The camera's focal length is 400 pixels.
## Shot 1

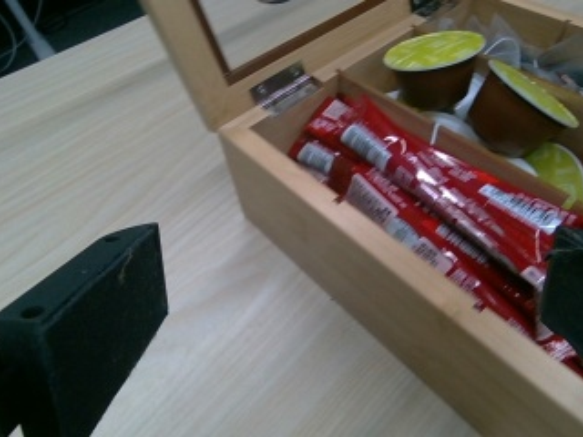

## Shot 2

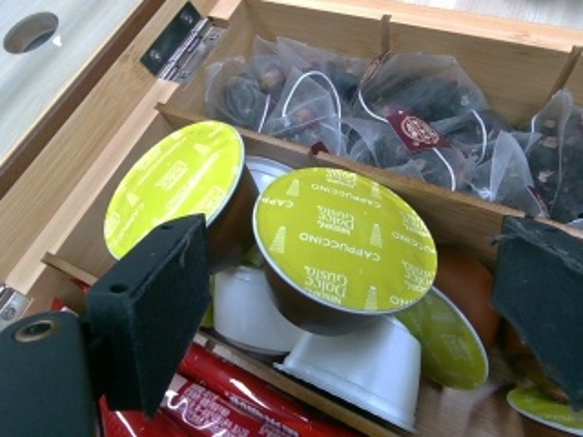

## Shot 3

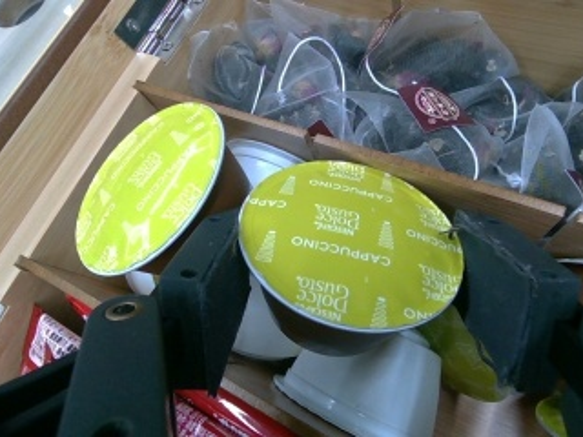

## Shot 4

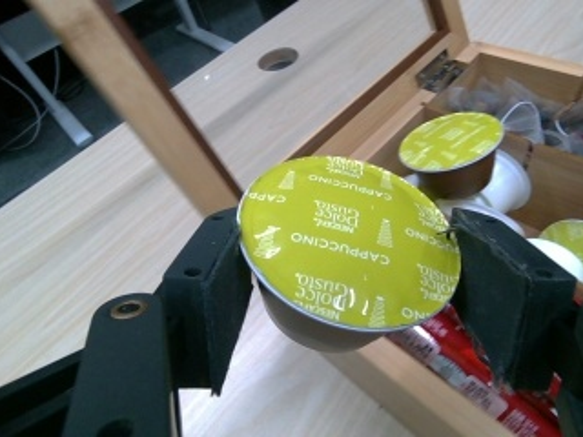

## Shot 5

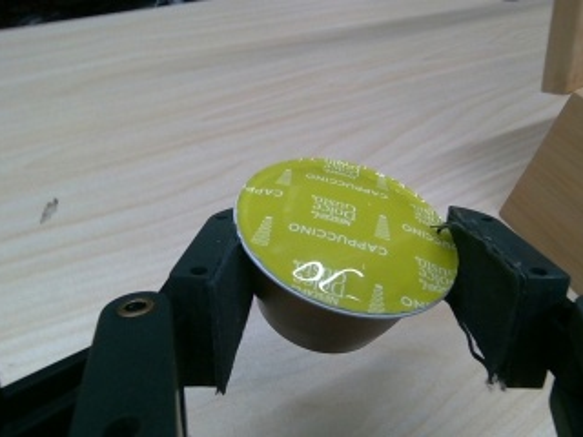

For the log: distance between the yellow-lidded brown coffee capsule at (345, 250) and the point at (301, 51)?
27.1 centimetres

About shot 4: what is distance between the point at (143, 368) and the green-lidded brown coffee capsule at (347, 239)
4.3 centimetres

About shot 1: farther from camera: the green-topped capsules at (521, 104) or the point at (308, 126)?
the point at (308, 126)

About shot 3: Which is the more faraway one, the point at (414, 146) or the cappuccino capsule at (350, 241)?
the point at (414, 146)

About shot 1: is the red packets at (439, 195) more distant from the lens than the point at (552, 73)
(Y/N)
N

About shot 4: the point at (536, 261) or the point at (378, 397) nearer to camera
the point at (536, 261)

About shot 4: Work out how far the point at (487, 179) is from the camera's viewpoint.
20.2 centimetres

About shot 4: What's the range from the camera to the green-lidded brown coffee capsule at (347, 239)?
7.9 centimetres

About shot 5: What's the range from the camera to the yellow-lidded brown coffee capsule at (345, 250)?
7.7 centimetres

